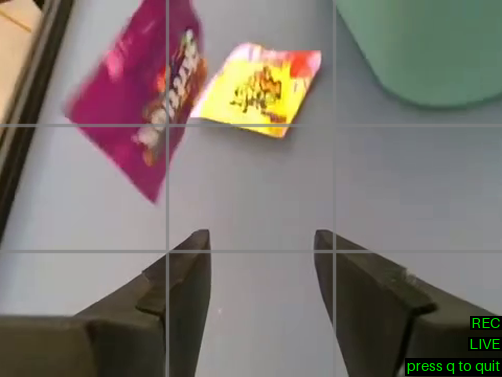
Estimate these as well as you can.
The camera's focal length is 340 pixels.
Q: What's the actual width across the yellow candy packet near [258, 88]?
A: 7.5 centimeters
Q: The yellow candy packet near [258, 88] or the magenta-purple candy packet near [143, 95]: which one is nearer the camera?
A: the magenta-purple candy packet
